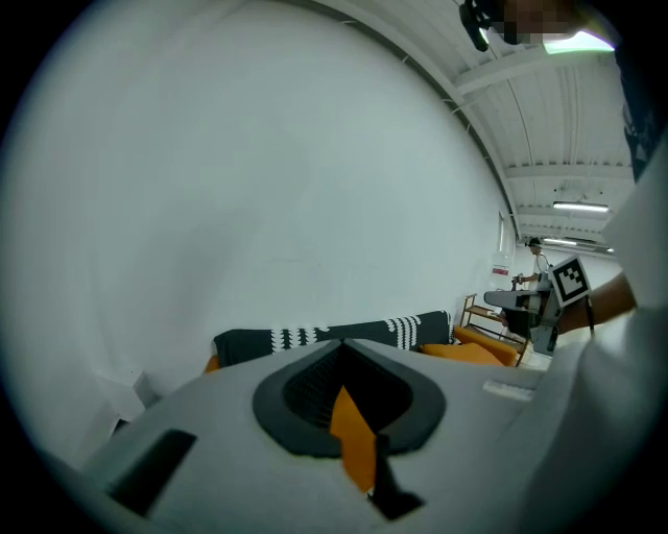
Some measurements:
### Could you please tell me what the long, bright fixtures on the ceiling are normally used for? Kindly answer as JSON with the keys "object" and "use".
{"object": "ceiling lights", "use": "lighting up the room"}

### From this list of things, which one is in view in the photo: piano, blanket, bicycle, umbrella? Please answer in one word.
Blanket

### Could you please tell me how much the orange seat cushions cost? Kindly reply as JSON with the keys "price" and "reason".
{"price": null, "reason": "I can't tell the price of the cushions from a photo."}

### From where the camera sits, does point (357,267) lie nearer than the sofa backrest at (257,341)? (Y/N)
N

### What depth does the camera see point (216,332) at?
roughly 0.465 m

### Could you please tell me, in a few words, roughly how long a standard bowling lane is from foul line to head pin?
About 18 metres (60 feet)

